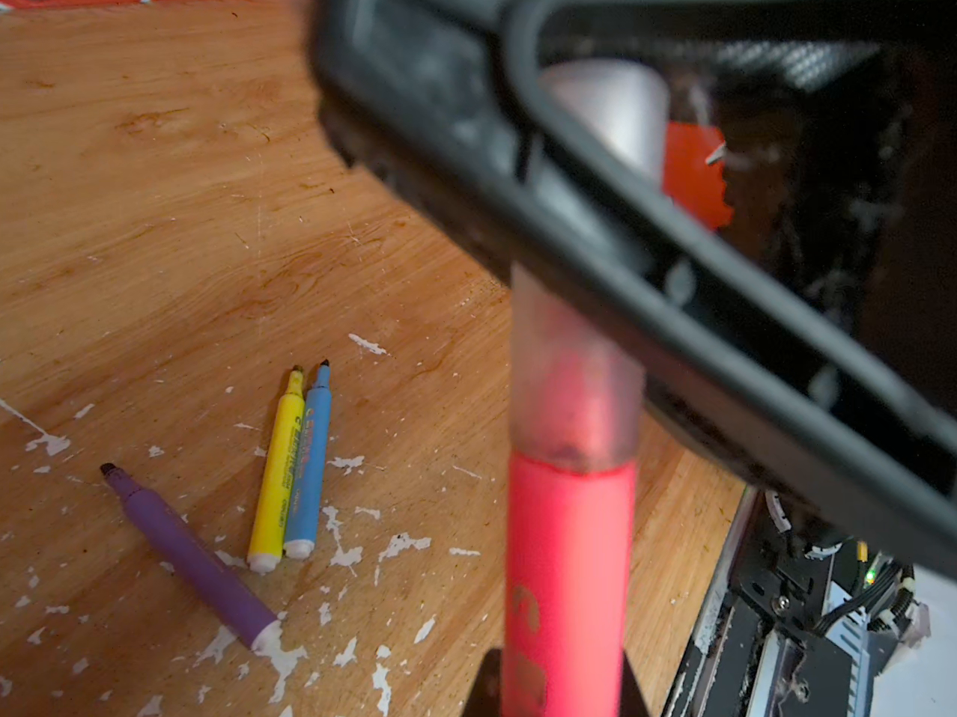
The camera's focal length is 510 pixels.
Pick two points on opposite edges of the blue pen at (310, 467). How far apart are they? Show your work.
Physical span ≈ 12.1 cm
Endpoints: (297, 558), (326, 360)
Span in pixels = √((326 − 297)² + (558 − 360)²) = 200 px
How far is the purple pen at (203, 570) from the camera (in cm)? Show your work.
Physical span ≈ 11.8 cm
Endpoints: (101, 465), (262, 632)
Span in pixels = √((262 − 101)² + (632 − 465)²) = 232 px
Depth = focal length × physical span / span in pixels = 510 × 11.8 / 232 = 25.9 cm
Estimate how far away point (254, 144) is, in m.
0.438
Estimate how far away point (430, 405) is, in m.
0.359
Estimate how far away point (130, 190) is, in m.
0.366
